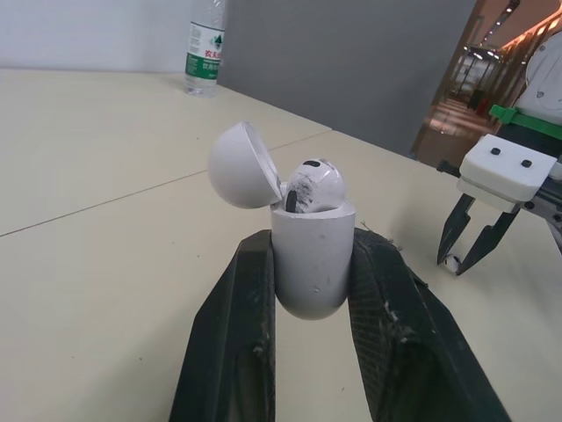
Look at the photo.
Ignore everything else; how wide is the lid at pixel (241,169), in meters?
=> 0.015 meters
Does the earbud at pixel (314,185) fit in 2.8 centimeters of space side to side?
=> Yes
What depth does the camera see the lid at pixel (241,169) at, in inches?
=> 3.1 inches
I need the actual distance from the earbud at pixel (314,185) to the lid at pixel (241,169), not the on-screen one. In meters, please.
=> 0.017 meters
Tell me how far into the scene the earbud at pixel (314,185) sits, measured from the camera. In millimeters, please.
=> 79 millimeters
